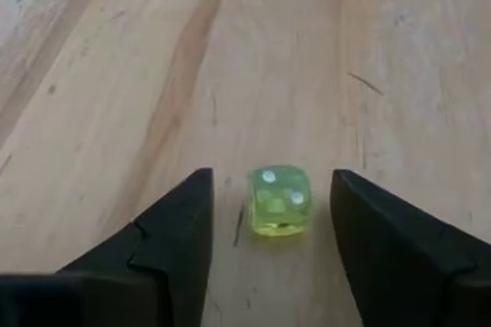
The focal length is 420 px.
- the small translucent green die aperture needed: 0.015 meters
